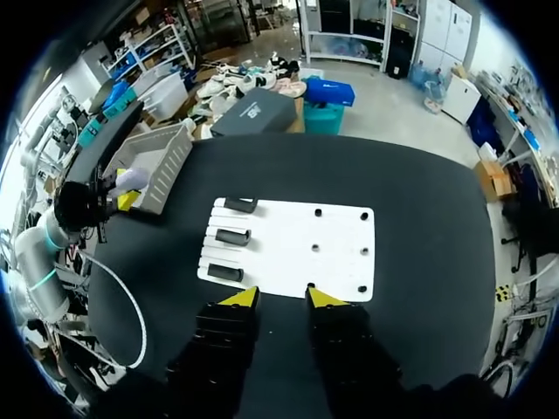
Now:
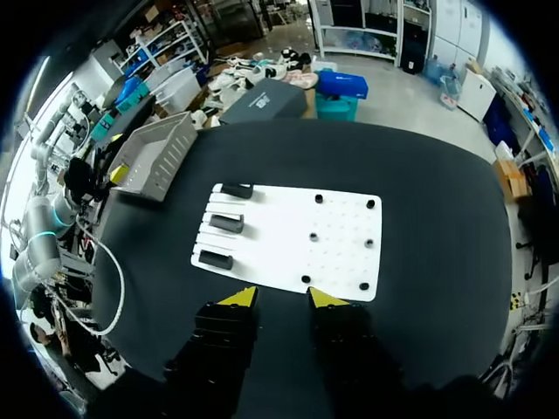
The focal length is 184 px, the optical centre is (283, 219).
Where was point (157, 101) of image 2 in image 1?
[145, 107]
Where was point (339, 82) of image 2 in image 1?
[326, 90]
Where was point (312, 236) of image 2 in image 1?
[314, 247]
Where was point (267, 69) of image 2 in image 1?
[258, 78]
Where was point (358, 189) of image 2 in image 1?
[352, 203]
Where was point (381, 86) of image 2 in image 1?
[366, 92]
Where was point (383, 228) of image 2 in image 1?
[376, 237]
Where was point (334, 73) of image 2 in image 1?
[321, 81]
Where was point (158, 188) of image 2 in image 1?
[156, 201]
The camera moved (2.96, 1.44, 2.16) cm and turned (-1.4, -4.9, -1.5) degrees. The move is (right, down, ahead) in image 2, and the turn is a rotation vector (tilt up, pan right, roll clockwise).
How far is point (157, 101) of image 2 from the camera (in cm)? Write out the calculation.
Same point in image 1: (145, 107)
Lens distortion: too large to triangulate
Depth ~ 113.5 cm
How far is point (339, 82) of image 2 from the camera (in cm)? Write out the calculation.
Same point in image 1: (326, 90)
Lens distortion: too large to triangulate
Depth ~ 92.0 cm
